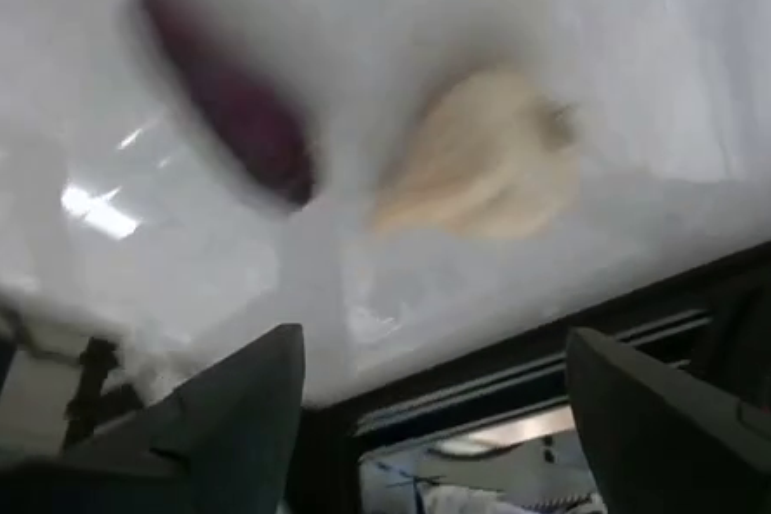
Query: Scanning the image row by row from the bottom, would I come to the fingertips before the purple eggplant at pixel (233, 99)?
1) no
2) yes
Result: 2
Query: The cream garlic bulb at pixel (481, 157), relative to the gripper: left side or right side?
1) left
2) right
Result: 2
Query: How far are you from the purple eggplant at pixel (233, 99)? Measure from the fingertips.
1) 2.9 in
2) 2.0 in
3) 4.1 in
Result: 1
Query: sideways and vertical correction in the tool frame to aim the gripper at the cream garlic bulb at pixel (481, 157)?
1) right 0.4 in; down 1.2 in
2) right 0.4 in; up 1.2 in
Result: 2
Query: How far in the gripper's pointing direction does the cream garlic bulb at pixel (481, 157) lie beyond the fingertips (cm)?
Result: 2.9 cm
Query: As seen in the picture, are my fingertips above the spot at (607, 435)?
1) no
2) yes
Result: 2
